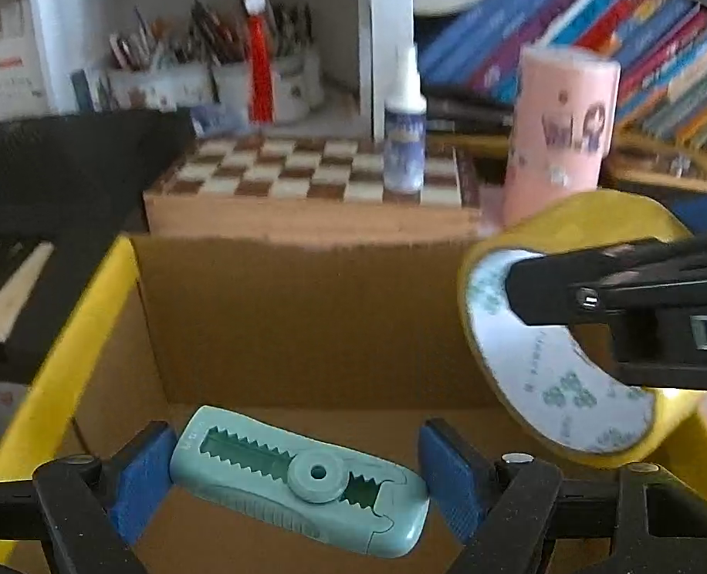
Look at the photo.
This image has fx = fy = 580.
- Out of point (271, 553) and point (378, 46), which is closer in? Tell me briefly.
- Comparing point (271, 553) and point (378, 46), the smaller distance from the camera belongs to point (271, 553).
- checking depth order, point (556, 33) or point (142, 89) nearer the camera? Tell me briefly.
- Comparing point (556, 33) with point (142, 89), the nearer to the camera is point (556, 33).
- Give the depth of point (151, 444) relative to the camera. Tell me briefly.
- The distance from the camera to point (151, 444) is 116mm.
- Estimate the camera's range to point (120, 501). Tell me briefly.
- Along the camera's viewing axis, point (120, 501) is 95mm out.
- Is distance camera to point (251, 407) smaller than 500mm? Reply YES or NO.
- YES
